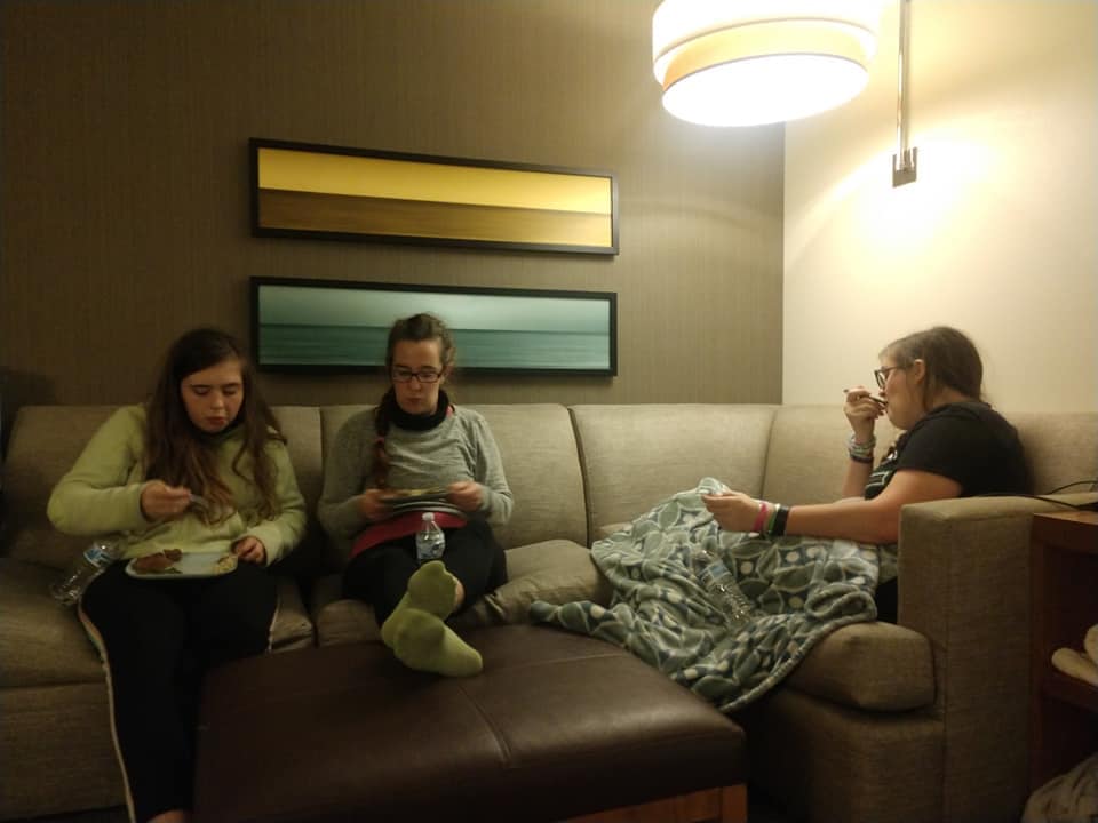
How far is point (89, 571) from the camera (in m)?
1.702
